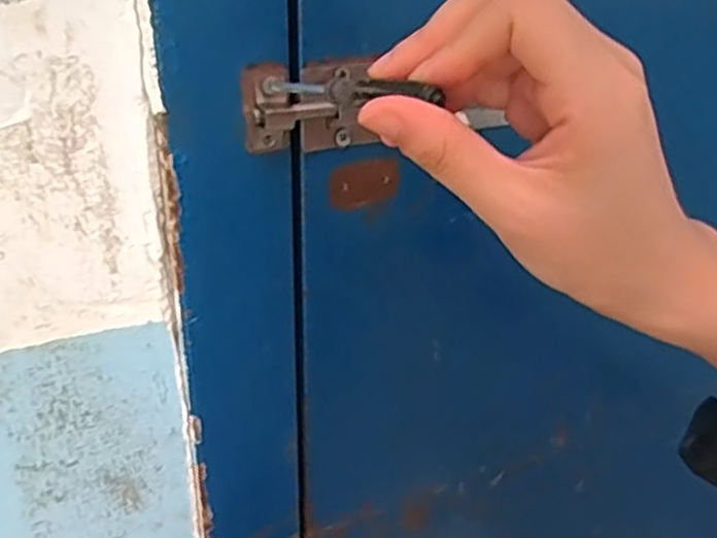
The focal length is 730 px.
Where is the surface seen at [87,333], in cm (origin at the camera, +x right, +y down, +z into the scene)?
(-11.9, 2.8, 32.0)

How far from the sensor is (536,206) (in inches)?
8.79

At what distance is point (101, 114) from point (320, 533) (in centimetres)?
27.2

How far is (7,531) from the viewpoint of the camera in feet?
1.136

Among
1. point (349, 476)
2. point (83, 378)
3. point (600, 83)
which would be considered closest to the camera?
point (600, 83)

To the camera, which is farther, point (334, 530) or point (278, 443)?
point (334, 530)

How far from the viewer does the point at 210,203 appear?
0.306 meters

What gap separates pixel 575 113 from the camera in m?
0.208

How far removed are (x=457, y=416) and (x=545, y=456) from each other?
9.4cm

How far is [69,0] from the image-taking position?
262mm

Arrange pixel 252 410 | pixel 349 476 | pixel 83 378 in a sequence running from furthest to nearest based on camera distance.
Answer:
pixel 349 476
pixel 252 410
pixel 83 378

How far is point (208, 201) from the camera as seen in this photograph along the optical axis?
0.305 metres

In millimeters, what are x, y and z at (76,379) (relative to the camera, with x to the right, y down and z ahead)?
(-126, 50, 328)

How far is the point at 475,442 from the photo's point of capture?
18.48 inches

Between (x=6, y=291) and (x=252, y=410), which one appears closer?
(x=6, y=291)

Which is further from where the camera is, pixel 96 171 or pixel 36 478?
pixel 36 478

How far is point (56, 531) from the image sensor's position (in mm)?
360

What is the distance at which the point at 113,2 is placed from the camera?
26.7 centimetres

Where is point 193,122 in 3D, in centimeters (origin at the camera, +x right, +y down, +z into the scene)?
(-6.5, -5.8, 28.9)

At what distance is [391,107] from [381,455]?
0.875 feet

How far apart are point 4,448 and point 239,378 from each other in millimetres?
108

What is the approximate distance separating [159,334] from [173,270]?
0.107ft

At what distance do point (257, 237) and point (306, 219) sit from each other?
0.025m
